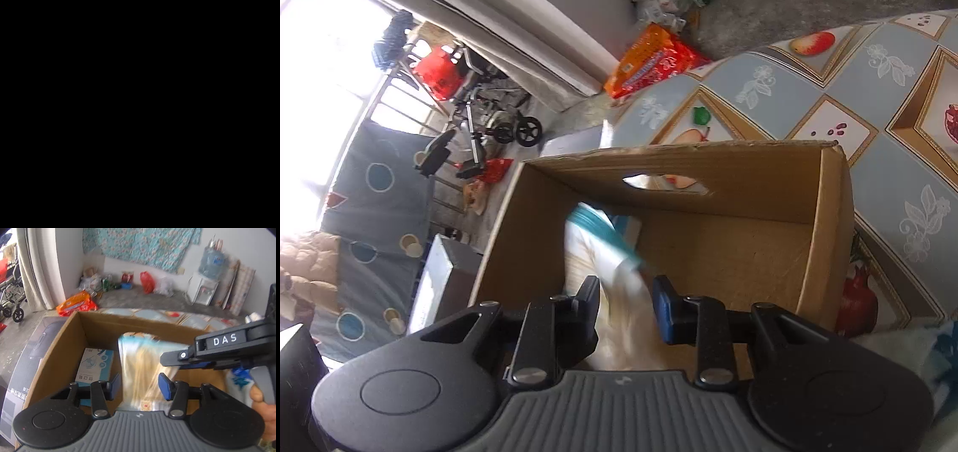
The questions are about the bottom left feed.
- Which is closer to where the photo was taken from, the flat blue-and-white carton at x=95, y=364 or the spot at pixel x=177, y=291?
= flat blue-and-white carton at x=95, y=364
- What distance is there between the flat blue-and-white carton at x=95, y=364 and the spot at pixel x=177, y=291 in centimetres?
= 167
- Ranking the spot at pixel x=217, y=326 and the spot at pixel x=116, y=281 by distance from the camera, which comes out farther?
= spot at pixel x=116, y=281
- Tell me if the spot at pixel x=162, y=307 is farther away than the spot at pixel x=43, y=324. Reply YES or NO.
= YES
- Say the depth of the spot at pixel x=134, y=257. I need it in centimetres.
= 133
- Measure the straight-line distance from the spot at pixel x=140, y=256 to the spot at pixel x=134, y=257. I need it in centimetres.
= 7
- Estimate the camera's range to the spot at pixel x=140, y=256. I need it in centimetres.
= 131
